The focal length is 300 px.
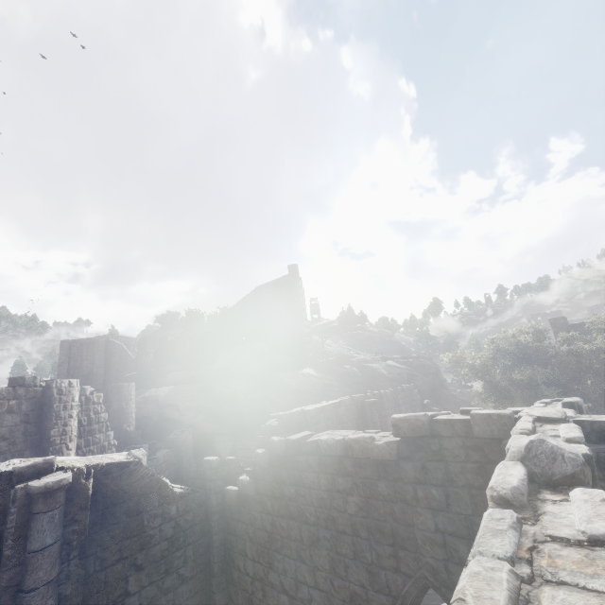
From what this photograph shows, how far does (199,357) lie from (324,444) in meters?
32.0

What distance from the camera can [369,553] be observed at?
6.39 m

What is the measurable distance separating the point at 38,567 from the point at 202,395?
22876mm

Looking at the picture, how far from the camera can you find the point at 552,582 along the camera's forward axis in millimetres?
1438

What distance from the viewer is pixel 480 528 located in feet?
6.15

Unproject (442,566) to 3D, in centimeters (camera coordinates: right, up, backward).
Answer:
(255, -479, -548)

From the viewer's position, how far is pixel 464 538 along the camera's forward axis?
5.32 meters

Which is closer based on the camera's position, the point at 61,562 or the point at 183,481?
the point at 61,562

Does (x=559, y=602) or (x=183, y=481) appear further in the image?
(x=183, y=481)

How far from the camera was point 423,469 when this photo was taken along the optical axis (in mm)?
5871

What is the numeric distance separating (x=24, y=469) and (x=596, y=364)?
30431 millimetres

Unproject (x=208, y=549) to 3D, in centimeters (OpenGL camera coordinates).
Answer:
(-287, -755, -923)

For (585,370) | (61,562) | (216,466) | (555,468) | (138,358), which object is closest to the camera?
(555,468)

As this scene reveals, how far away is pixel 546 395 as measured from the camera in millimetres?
20688

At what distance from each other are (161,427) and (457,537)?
25639mm

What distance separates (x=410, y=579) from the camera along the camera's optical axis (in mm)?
5793

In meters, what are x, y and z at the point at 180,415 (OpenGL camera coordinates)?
(-10.29, -9.49, -25.42)

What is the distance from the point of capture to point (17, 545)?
20.1ft

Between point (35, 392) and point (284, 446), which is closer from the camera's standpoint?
point (284, 446)

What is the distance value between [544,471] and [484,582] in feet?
5.15

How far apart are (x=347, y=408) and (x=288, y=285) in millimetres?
23289

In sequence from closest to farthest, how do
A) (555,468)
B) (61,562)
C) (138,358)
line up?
(555,468) < (61,562) < (138,358)

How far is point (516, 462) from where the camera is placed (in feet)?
8.63
